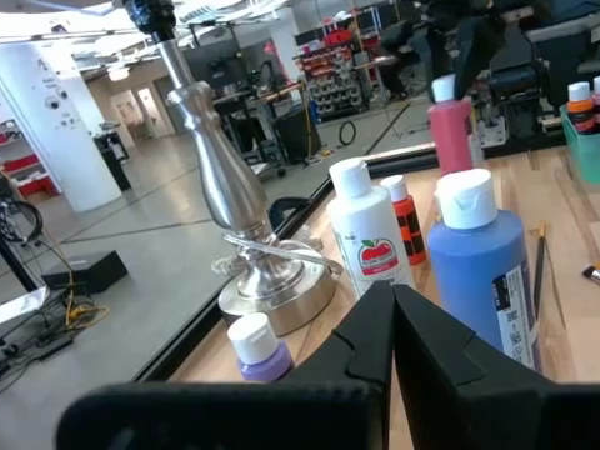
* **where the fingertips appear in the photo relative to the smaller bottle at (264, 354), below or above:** above
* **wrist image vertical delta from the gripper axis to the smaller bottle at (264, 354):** down: 0.14 m
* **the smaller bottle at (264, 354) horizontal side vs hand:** left
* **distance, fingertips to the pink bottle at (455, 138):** 0.38 m
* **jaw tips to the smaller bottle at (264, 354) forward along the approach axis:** 0.16 m
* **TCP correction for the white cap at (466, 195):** right: 0.05 m / up: 0.00 m
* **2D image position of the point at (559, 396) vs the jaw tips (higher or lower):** lower
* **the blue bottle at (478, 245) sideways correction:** right: 0.05 m
